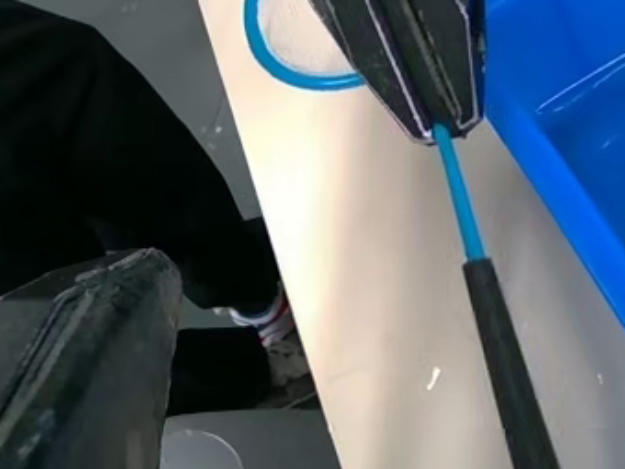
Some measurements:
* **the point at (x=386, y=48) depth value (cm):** 11.6
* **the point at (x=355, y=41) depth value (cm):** 11.7
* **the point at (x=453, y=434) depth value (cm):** 24.5
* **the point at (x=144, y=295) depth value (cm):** 8.6
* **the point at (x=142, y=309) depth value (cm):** 8.4
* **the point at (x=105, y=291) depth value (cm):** 7.9
